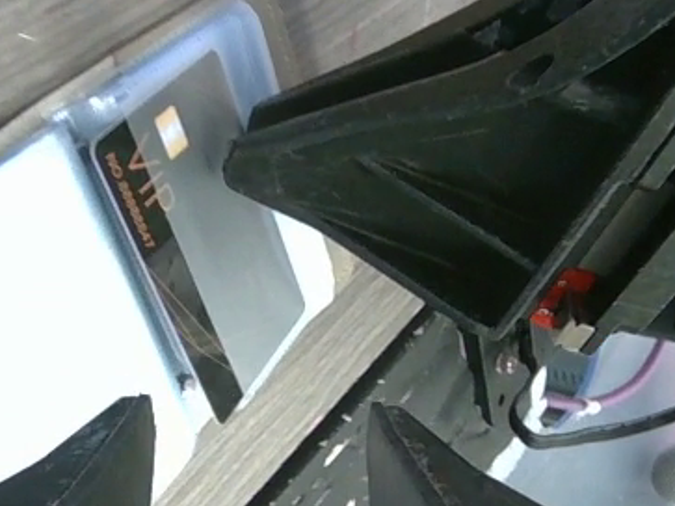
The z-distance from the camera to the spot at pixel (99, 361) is 19.3 cm.
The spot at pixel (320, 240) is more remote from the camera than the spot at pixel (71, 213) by 8.3 cm.
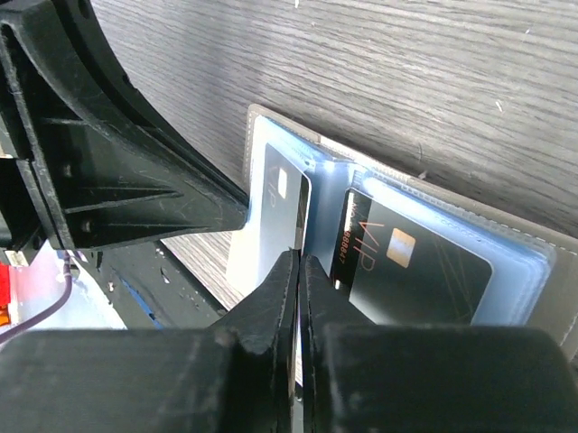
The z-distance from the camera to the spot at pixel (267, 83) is 18.9 cm.
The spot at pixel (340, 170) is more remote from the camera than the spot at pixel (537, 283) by 4.1 cm.
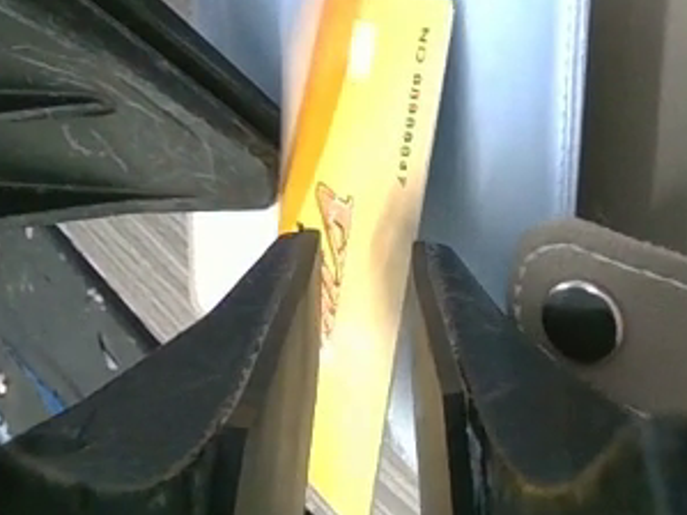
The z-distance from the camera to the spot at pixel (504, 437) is 7.6 cm.
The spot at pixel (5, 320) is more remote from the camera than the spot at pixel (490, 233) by 26.1 cm.
